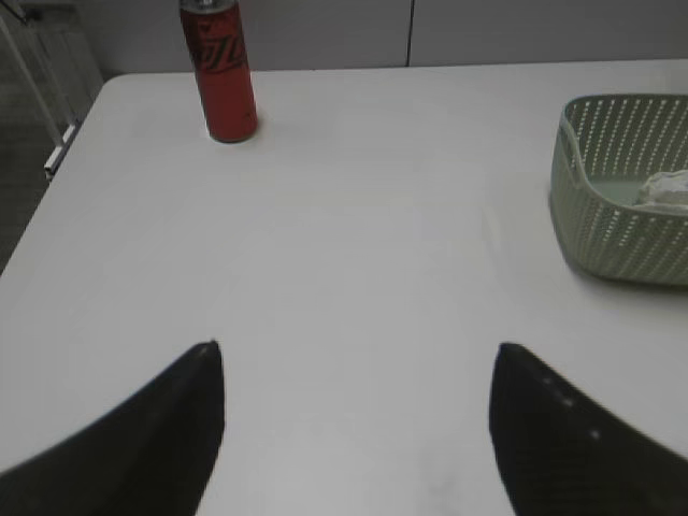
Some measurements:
Operator: distance from camera to pixel [428, 100]? Use cm.
Robot: 62.2cm
Operator: What's the distance between pixel [634, 378] and pixel [218, 98]? Use cm.
Robot: 43.6cm
Operator: Less than 20cm from the camera: is that where pixel [539, 376] is? True or false?
Robot: true
